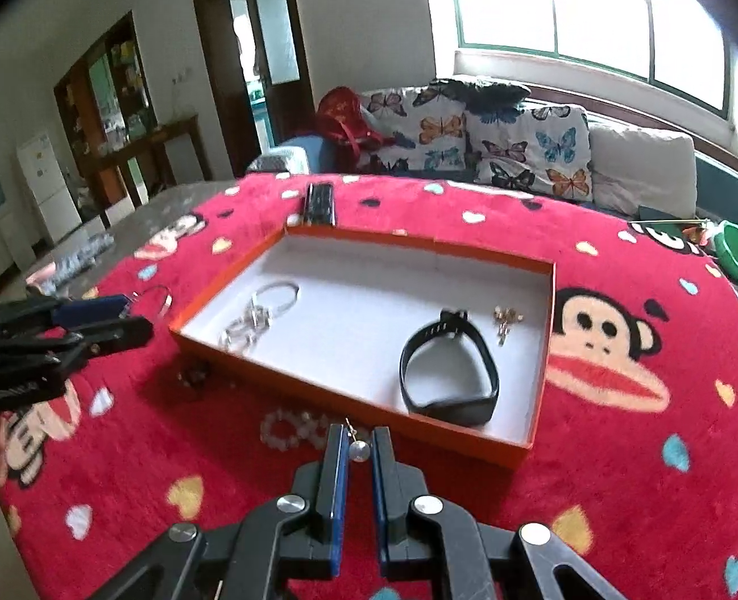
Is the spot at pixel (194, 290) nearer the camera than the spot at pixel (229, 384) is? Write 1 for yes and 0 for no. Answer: 0
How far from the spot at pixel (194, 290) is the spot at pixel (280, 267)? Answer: 10.6 centimetres
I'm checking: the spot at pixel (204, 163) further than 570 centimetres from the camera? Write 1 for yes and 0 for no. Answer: 0
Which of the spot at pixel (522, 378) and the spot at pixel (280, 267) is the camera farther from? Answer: the spot at pixel (280, 267)
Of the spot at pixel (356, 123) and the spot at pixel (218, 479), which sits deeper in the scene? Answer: the spot at pixel (356, 123)
